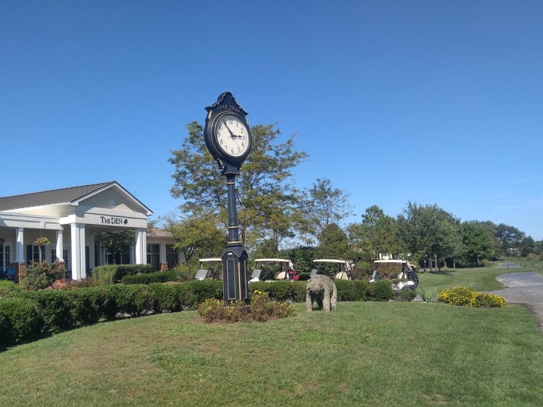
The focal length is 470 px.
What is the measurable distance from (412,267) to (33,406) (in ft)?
65.7

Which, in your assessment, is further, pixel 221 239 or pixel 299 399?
pixel 221 239

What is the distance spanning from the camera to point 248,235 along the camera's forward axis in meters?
27.0

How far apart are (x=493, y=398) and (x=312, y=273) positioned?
7974 mm

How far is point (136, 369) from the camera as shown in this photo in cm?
646

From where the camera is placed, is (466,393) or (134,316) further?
(134,316)

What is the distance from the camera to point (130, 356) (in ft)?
23.3

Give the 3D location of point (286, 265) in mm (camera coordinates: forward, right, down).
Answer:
(24016, 741, 3168)

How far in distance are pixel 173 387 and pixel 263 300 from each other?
212 inches

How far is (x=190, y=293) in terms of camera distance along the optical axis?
43.2ft

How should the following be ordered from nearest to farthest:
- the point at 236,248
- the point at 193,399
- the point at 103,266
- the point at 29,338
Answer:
1. the point at 193,399
2. the point at 29,338
3. the point at 236,248
4. the point at 103,266

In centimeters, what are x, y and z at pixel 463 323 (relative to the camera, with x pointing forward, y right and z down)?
(1128, 461, 288)

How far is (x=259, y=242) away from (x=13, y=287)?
1506 centimetres

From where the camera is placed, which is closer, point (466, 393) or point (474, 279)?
point (466, 393)

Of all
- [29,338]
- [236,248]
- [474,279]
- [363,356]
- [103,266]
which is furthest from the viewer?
[474,279]

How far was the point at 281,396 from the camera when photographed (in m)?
5.63

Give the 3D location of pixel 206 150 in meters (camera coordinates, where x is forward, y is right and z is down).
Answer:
(30.44, -4.21, -3.42)

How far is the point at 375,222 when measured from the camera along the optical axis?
6444cm

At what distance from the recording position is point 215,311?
33.2ft

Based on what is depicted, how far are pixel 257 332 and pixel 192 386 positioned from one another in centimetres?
300

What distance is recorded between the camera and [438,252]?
4803 centimetres

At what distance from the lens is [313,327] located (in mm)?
9305

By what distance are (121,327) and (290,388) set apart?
5.06m
